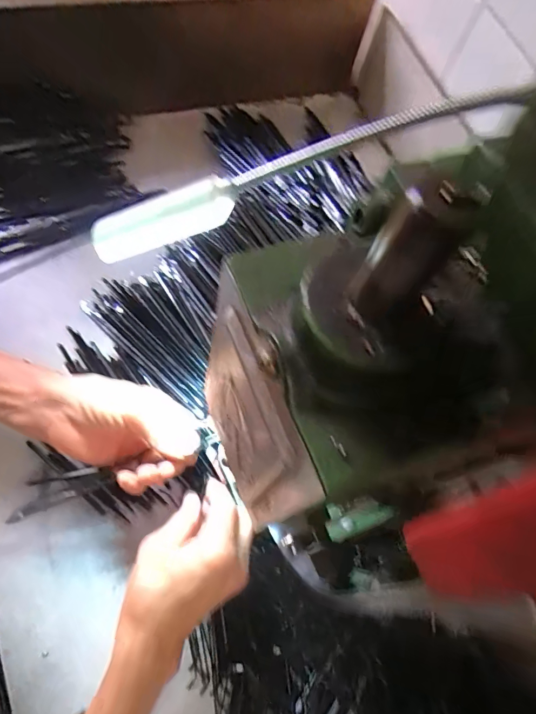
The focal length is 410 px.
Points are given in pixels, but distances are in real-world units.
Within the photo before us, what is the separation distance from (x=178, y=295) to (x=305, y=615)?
328mm

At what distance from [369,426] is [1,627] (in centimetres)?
33.9

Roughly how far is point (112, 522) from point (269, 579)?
5.78 inches

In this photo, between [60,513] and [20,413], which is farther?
[60,513]

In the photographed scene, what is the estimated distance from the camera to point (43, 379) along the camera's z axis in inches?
11.37

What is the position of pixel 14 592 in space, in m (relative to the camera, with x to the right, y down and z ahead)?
(-0.205, 0.192, 0.286)

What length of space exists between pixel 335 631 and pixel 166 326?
0.317 meters

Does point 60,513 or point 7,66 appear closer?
point 60,513

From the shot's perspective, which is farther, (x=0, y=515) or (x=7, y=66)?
(x=7, y=66)

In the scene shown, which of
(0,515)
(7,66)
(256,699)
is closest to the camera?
(256,699)

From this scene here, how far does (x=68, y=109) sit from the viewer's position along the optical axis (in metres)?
0.489

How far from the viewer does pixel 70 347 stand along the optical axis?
0.398 metres

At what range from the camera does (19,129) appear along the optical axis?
0.472 m

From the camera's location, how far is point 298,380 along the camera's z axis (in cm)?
12.7

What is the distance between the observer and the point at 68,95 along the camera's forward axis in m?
0.493

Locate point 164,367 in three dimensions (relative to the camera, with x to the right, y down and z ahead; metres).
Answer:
(-0.101, 0.017, 0.392)

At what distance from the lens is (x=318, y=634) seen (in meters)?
0.297

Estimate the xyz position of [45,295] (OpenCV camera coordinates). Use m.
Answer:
(-0.229, -0.056, 0.422)

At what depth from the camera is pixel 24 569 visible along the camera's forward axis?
0.969ft

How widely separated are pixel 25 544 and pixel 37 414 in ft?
0.402

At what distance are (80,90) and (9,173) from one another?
0.395 feet

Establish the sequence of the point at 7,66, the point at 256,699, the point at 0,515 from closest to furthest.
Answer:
the point at 256,699
the point at 0,515
the point at 7,66

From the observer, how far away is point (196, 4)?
53.3 centimetres
